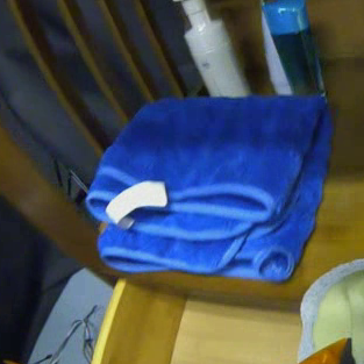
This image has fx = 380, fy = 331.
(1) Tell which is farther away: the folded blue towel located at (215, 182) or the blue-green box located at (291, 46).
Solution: The blue-green box.
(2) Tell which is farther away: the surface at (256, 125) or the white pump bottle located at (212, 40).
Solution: The white pump bottle located at (212, 40).
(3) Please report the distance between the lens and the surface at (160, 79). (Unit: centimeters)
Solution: Approximately 43.1 cm.
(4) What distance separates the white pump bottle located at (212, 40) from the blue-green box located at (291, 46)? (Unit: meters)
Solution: The distance is about 0.083 m.
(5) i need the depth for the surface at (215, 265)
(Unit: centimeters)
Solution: Around 26.0 cm.
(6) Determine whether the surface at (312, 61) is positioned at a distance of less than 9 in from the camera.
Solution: no
